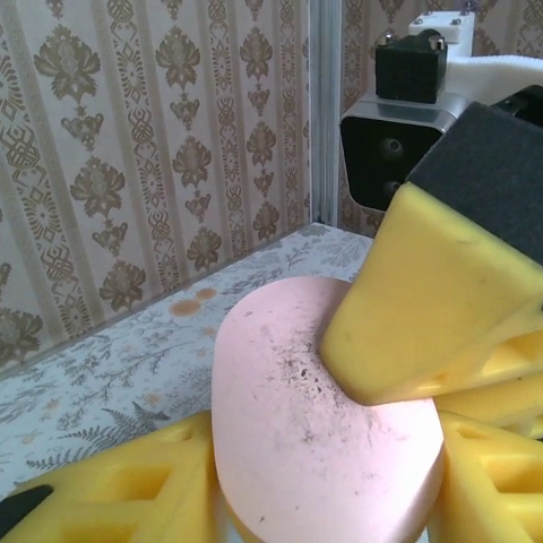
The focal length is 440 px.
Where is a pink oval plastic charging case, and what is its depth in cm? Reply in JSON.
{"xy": [317, 466], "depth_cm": 6.8}
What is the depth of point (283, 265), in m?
0.69
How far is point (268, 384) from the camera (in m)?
0.08
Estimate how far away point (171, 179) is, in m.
0.61
